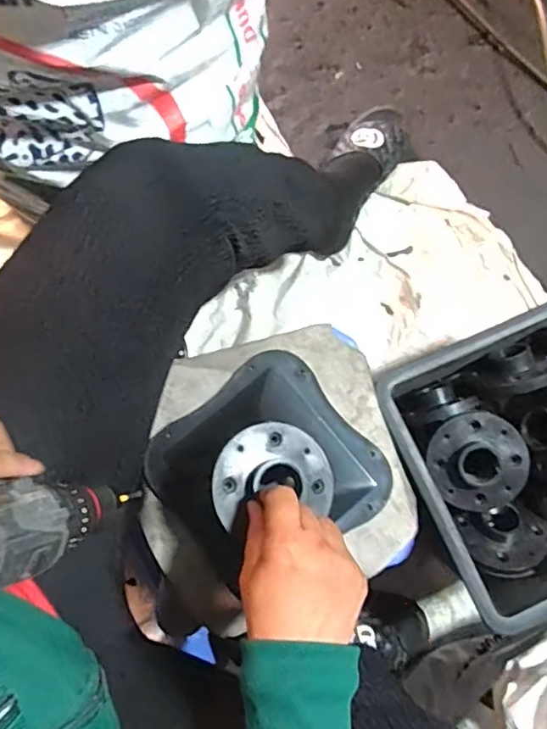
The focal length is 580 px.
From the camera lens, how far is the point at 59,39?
1.456 ft

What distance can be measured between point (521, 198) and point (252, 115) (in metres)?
0.448

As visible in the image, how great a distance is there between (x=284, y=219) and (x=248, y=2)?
20.6 cm

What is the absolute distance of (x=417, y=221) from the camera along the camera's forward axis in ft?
2.794

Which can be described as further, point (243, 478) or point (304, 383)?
point (304, 383)

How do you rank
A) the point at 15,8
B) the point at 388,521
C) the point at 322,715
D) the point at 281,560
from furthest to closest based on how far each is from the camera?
1. the point at 388,521
2. the point at 15,8
3. the point at 281,560
4. the point at 322,715

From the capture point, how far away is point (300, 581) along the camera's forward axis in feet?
1.182

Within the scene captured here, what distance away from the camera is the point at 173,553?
529 mm

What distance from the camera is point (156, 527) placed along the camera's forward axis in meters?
0.536

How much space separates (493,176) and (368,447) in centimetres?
56.4

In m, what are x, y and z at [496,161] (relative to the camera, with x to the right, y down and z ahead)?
(0.344, -0.314, 0.890)

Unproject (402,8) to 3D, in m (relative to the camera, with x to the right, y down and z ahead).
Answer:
(0.214, -0.594, 0.950)

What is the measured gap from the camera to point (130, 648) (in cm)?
44.2

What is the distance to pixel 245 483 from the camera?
0.444 metres

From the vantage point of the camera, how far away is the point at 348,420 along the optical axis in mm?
552

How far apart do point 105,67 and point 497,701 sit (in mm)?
656

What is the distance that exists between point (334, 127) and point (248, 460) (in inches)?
25.43

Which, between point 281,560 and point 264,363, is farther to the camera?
point 264,363

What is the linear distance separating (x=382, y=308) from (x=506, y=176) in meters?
0.301

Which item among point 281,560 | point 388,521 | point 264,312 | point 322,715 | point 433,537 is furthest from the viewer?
point 264,312

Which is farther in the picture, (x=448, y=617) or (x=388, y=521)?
(x=448, y=617)

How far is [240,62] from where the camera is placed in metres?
0.591

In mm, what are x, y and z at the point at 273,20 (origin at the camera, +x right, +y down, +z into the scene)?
(0, -561, 929)
